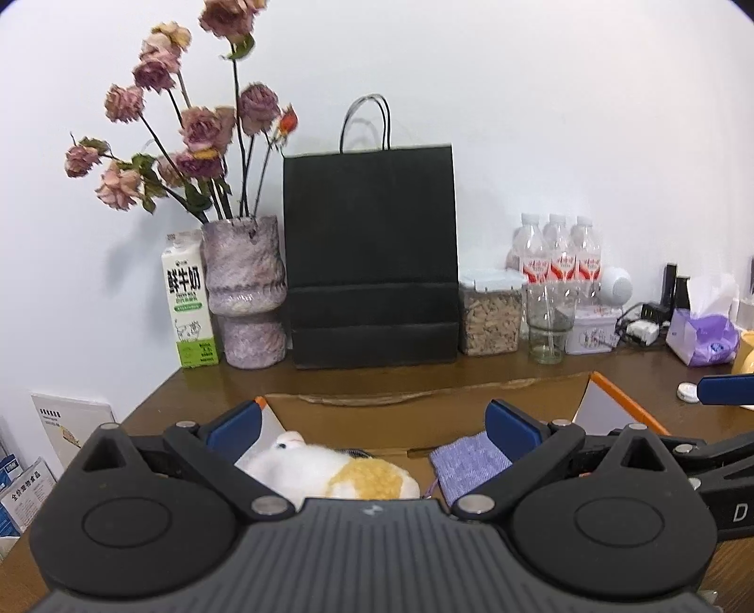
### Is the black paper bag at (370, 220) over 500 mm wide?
Nope

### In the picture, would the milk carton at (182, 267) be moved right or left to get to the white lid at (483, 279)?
Right

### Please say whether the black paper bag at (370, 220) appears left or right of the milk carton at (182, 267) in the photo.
Right

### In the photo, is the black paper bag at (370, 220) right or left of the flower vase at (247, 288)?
Right

